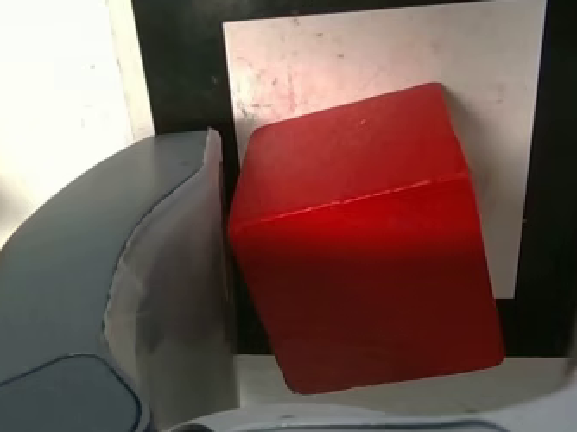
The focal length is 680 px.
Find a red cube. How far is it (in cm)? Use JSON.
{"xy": [355, 225], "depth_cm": 11.1}
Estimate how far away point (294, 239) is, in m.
0.114
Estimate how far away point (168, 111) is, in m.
0.149
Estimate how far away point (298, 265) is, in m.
0.116
